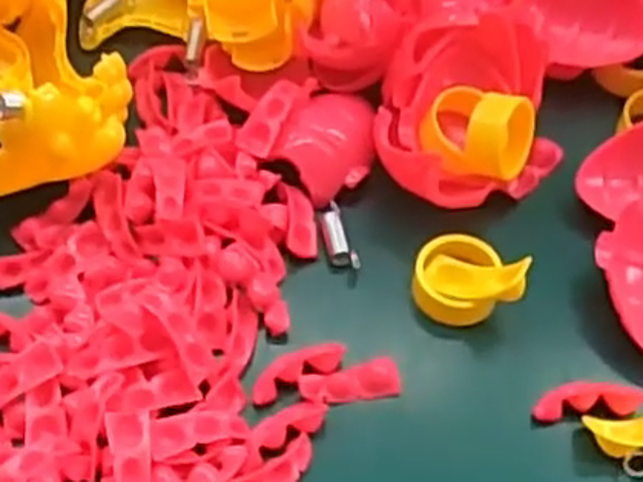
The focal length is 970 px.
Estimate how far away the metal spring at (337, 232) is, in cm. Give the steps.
Edges: (330, 201), (356, 270)
Physical size ≈ 2.2 cm
Apparent size = √((356 - 330)² + (270 - 201)²) = 74 px
Distance from the camera = focal length × physical size / apparent size = 970 × 2.2 / 74 = 28.8 cm
